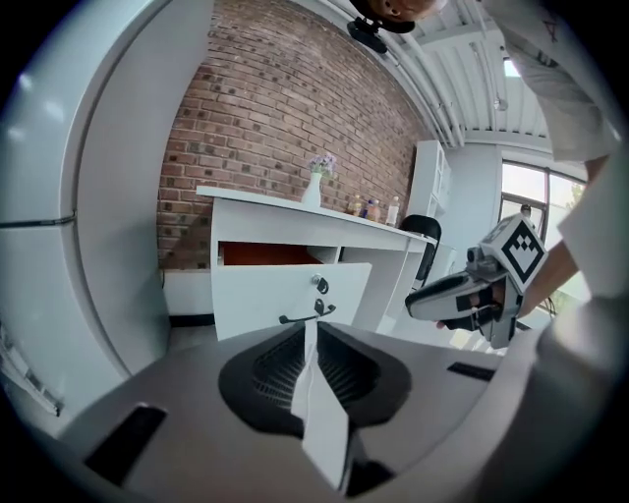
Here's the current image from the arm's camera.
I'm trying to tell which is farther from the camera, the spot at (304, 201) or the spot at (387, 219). the spot at (387, 219)
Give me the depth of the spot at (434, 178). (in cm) 123.4 cm
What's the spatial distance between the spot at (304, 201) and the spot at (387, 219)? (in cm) 57.2 cm
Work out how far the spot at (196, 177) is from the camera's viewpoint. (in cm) 55.5 cm
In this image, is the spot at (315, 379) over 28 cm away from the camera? yes
